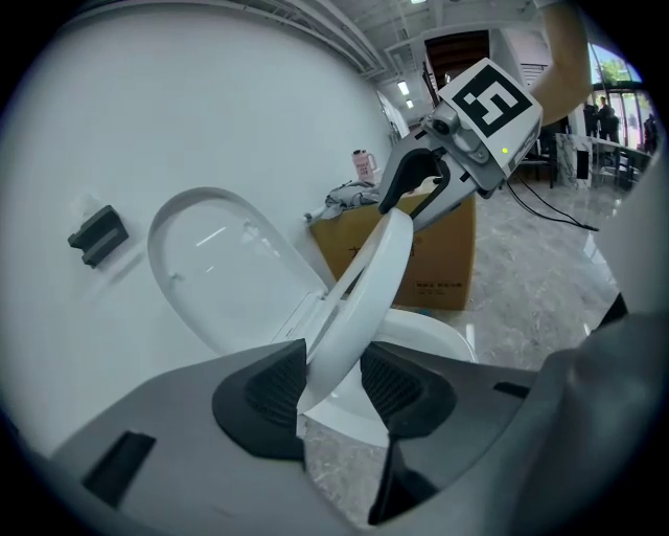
> How far from the lid near (214, 267) is the point at (425, 147)?
[A] 27 cm
[B] 50 cm
[C] 14 cm
[D] 8 cm
[B] 50 cm
> Depth to the lid near (214, 267), please.
[A] 75 cm
[B] 37 cm
[B] 37 cm
> What is the distance between the camera and the point at (303, 202)?
[A] 127 cm
[B] 86 cm
[C] 186 cm
[D] 59 cm
[B] 86 cm
> How far does the point at (282, 245) lie from the point of view of this shot?
[A] 34 cm
[B] 23 cm
[C] 50 cm
[C] 50 cm
> How much distance lies between the point at (432, 136) and the point at (303, 202), point to point?
[A] 148 cm
[B] 82 cm
[C] 45 cm
[B] 82 cm
> distance camera the point at (252, 278)
[A] 26 cm
[B] 44 cm
[B] 44 cm
> The point at (424, 300) or the point at (425, 147): which one is nearer the camera?
[A] the point at (424, 300)
[B] the point at (425, 147)
[B] the point at (425, 147)
> How far away from the viewer does the point at (431, 230) sit?
[A] 33 cm
[B] 95 cm
[C] 56 cm
[D] 163 cm
[C] 56 cm
